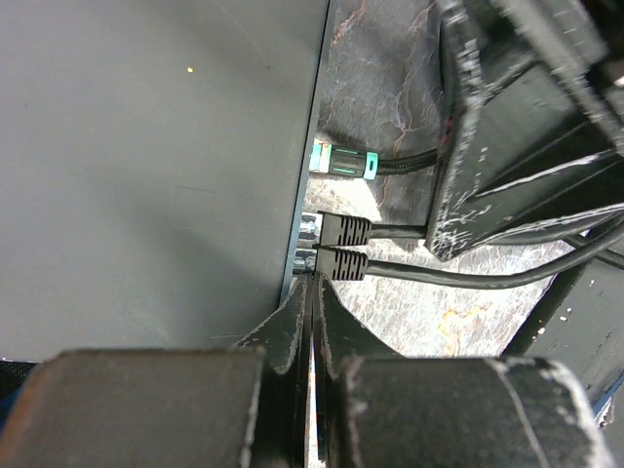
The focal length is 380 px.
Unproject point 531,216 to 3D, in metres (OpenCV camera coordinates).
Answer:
(0.081, -0.007, 0.143)

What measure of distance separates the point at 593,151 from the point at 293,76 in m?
0.094

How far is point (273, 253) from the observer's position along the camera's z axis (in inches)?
5.11

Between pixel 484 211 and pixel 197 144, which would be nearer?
pixel 197 144

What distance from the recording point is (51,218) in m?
0.116

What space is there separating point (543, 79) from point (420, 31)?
90mm

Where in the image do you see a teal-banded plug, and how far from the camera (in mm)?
[342, 159], 156 mm

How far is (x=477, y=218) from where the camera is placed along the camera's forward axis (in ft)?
0.490

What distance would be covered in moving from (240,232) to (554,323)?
0.591ft

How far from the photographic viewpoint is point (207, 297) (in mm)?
127

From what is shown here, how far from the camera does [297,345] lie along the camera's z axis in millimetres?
83

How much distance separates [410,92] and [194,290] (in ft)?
0.429

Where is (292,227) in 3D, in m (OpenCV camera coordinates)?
(-0.009, -0.003, 0.130)

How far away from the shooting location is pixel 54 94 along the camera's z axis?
113 mm

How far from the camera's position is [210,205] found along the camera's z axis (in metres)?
0.124

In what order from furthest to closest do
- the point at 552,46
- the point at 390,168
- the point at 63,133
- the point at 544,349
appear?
the point at 544,349 > the point at 390,168 > the point at 63,133 > the point at 552,46

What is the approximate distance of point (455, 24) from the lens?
0.088 m

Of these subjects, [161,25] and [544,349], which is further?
[544,349]
